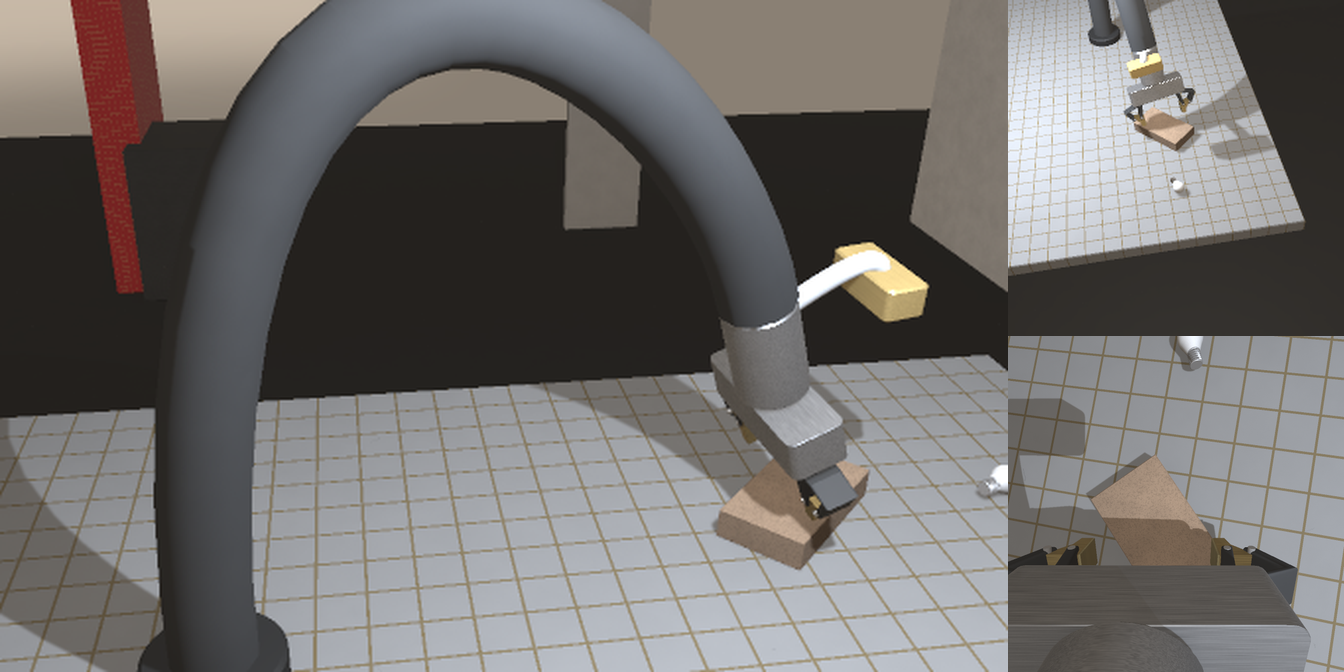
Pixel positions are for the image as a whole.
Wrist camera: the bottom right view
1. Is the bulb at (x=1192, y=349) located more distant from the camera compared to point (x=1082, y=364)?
No.
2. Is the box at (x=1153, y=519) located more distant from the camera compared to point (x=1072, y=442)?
No.
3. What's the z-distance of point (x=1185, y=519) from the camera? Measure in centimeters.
Point (x=1185, y=519) sits 16.4 cm from the camera.
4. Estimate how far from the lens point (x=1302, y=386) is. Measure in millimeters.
The z-distance from the camera to point (x=1302, y=386) is 185 mm.
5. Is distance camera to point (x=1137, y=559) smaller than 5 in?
No.
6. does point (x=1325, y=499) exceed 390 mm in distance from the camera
No.
